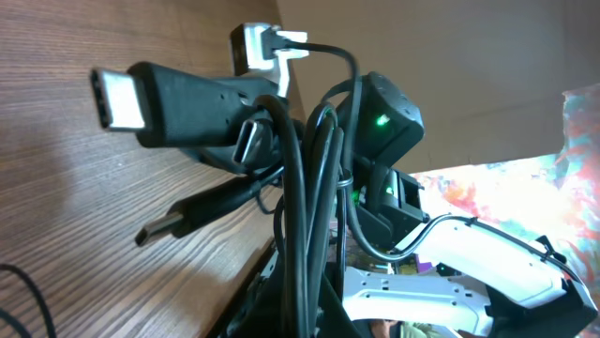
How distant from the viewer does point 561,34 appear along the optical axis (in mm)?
725

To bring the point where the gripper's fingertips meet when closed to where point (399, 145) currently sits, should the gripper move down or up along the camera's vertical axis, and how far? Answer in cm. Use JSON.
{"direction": "up", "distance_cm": 5.4}

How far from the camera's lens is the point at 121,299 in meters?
0.31

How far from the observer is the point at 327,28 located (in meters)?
0.83

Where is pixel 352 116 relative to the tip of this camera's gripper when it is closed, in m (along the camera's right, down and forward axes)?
(0.043, -0.077, 0.152)

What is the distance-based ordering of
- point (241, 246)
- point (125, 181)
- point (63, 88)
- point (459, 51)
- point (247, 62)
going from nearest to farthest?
point (247, 62) < point (63, 88) < point (125, 181) < point (241, 246) < point (459, 51)

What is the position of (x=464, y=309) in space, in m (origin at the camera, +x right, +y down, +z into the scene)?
(0.203, 0.173, 0.373)

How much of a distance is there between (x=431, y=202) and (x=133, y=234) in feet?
1.07

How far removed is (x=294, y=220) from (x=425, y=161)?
0.91 meters

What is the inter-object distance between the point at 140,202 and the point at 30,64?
0.16 meters

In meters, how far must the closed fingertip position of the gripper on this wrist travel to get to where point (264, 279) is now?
0.43

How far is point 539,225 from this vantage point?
281.4 cm

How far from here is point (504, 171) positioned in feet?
9.01

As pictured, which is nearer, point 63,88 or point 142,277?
point 63,88

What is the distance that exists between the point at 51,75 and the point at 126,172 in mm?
113

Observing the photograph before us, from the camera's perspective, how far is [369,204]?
0.931ft

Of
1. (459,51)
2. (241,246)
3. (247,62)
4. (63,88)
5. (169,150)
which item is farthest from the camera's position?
(459,51)

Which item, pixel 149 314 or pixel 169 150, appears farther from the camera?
pixel 169 150

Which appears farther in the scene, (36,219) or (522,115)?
(522,115)

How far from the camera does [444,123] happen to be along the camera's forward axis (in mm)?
857

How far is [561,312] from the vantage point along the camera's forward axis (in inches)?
12.42

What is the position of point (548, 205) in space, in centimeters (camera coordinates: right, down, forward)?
(226.3, 32.2, 273.9)

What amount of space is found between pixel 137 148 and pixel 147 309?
0.18 metres

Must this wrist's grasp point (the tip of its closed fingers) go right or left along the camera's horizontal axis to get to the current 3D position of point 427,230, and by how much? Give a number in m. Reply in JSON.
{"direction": "right", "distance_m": 0.129}

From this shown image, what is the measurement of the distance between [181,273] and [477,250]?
0.35 metres

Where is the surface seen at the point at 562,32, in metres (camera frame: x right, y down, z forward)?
(0.629, -0.330, 0.724)

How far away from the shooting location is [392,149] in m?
0.27
